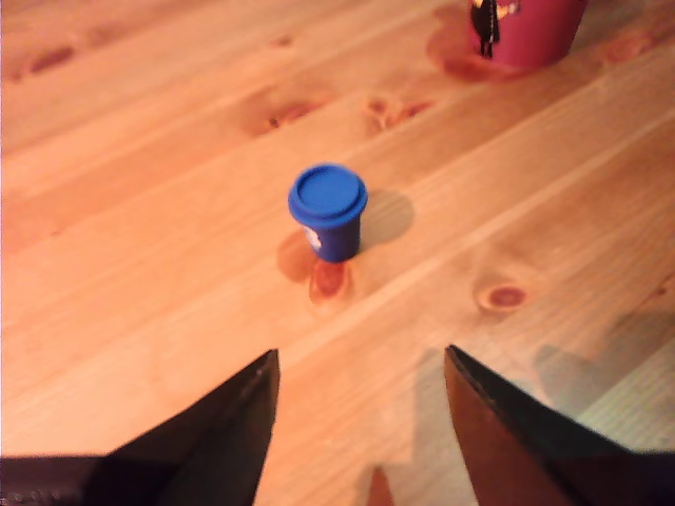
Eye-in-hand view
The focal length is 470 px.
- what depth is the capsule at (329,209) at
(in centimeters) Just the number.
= 21.3
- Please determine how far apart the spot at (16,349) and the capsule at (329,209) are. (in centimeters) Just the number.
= 17.0
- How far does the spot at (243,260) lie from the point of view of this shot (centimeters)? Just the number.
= 25.3
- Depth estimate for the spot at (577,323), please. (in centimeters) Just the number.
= 21.3
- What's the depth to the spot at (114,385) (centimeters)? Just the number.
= 21.9
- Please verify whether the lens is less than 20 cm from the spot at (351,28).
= no
